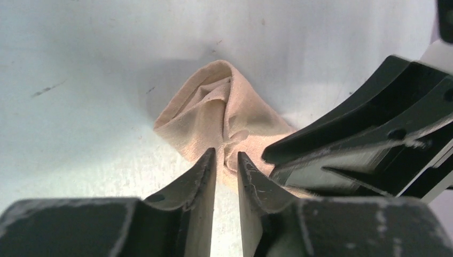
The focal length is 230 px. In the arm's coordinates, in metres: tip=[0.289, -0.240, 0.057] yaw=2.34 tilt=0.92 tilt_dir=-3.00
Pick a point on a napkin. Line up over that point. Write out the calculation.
Napkin: at (219, 112)
Where the gripper would land: (206, 149)
Gap right in the image ≈ 0.009 m
Gap up in the image ≈ 0.027 m
Image right, in the arm's axes = (cos(yaw), sin(yaw)) = (cos(2.34), sin(2.34)) = (-0.696, 0.718)
Image up, in the arm's axes = (-sin(yaw), cos(yaw)) = (-0.718, -0.696)
Move = gap right × image right + gap up × image up = 0.009 × (-0.696, 0.718) + 0.027 × (-0.718, -0.696) = (-0.026, -0.012) m
Goal = tip + move = (0.289, -0.240) + (-0.026, -0.012) = (0.263, -0.252) m
Distance to move = √((-0.026)² + (-0.012)²) = 0.029 m
Lined up before moving (within 0.02 m)? 0.029 ≥ 0.02, so no
